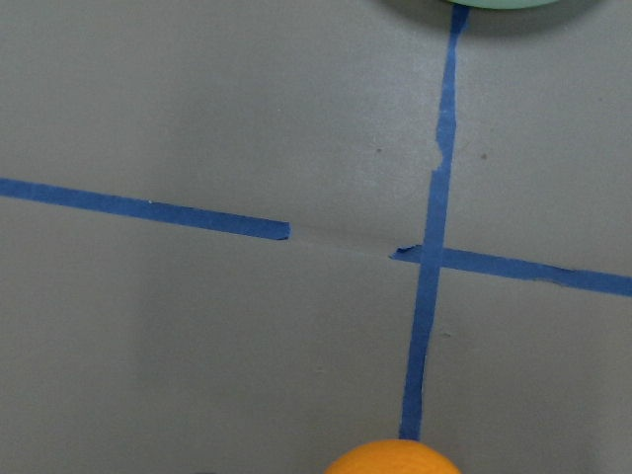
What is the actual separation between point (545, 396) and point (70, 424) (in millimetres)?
225

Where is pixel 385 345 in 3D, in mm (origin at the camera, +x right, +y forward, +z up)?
(33, 221, -53)

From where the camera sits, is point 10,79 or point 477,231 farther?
point 10,79

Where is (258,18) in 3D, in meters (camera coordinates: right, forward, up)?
(-0.034, 0.264, 0.126)

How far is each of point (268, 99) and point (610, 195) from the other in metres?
0.19

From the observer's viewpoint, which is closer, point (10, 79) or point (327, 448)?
point (327, 448)

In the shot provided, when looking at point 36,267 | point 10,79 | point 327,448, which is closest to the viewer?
point 327,448

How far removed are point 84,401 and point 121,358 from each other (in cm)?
2.6

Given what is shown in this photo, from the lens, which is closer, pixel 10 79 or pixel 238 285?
pixel 238 285

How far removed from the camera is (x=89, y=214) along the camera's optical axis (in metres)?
0.24

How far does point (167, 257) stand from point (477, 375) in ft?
0.54

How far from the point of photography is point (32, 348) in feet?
0.73

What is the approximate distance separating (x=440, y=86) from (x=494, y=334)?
0.14m

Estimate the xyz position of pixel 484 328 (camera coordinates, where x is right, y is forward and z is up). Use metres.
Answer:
(0.081, 0.222, -0.045)

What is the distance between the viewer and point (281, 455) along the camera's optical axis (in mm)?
211

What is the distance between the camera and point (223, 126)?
0.25 metres

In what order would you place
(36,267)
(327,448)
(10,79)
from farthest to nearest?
(10,79)
(36,267)
(327,448)

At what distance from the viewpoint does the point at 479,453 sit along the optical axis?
20.9 centimetres

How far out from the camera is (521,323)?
8.75 inches

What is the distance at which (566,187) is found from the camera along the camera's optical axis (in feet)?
0.78

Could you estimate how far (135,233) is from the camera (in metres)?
0.23

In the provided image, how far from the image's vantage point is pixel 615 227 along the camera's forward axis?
232mm

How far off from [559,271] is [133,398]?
0.22 meters
